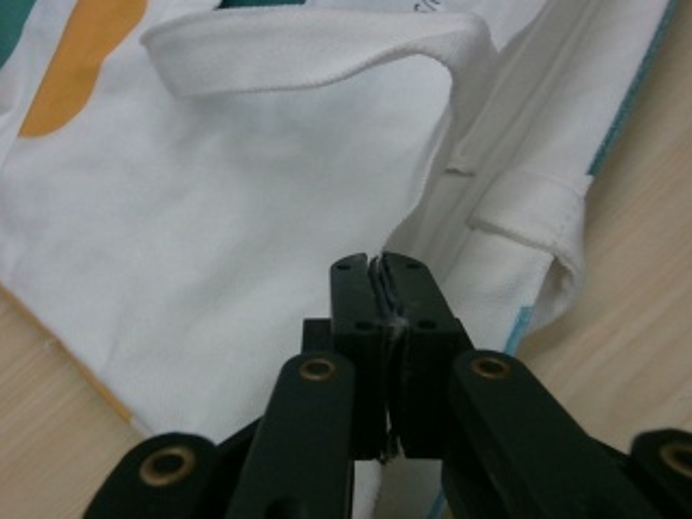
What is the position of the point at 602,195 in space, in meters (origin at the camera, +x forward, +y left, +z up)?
(0.170, -0.092, 0.023)

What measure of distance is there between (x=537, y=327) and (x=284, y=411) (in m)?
0.106

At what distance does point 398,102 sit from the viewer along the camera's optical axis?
0.193 m

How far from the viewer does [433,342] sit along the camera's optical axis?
0.264 ft

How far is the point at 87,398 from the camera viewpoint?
183mm

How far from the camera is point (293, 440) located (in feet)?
0.196

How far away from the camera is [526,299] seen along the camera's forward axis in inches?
5.63

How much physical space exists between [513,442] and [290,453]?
0.028m

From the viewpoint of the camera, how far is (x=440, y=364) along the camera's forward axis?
0.081 metres

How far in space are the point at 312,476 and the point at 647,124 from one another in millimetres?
191

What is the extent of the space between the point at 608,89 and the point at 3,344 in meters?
0.272

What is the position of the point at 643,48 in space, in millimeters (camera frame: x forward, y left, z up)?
(179, -113, 80)

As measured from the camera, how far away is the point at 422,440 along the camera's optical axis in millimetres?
85

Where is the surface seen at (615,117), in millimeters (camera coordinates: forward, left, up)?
(171, -98, 51)

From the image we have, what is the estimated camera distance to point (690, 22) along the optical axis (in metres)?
0.201

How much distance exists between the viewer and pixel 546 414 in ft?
0.209
